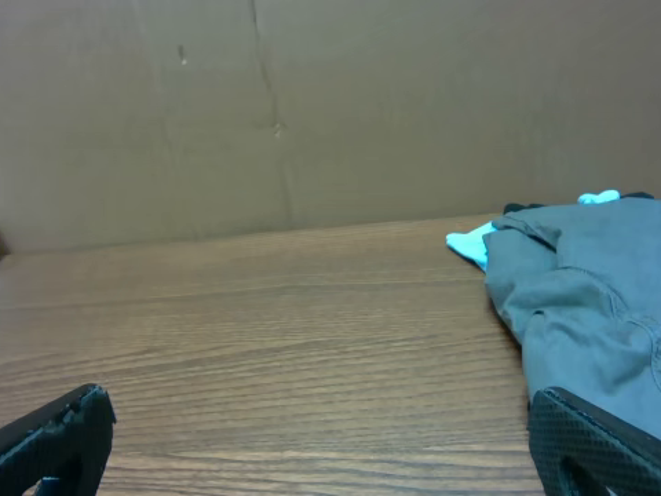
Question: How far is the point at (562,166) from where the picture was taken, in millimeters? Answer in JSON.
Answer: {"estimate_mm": 607}

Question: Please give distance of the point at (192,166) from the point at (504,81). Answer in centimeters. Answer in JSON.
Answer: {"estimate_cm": 42.6}

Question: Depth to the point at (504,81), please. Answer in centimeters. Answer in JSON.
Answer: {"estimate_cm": 56.2}

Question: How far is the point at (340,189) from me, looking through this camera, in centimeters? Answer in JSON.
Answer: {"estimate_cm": 63.1}

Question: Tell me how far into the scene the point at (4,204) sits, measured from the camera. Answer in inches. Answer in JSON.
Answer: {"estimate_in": 25.7}

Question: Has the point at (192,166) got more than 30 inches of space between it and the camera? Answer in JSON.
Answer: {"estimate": false}

